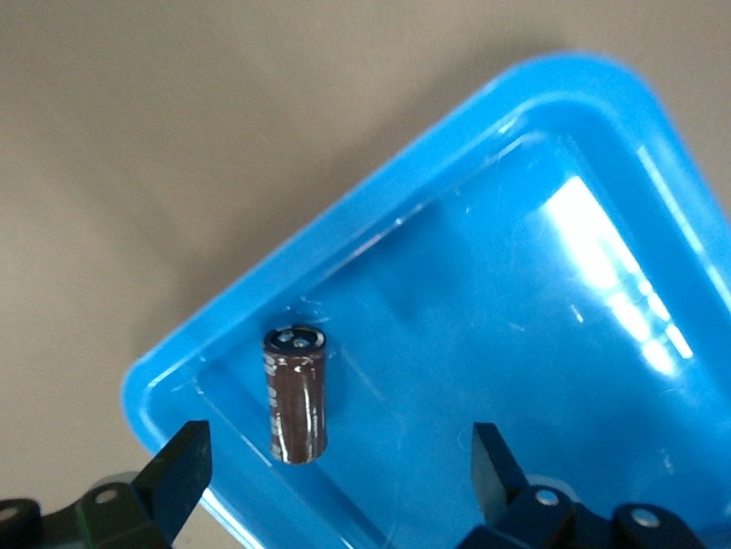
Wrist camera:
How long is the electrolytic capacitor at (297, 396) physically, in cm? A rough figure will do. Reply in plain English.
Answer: The estimated length of the electrolytic capacitor at (297, 396) is 7cm.
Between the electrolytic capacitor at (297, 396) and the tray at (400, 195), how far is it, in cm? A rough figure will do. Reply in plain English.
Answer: The real-world distance between the tray at (400, 195) and the electrolytic capacitor at (297, 396) is approximately 10cm.
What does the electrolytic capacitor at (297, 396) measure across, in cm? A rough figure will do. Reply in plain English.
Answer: The width across the electrolytic capacitor at (297, 396) works out to 3cm.
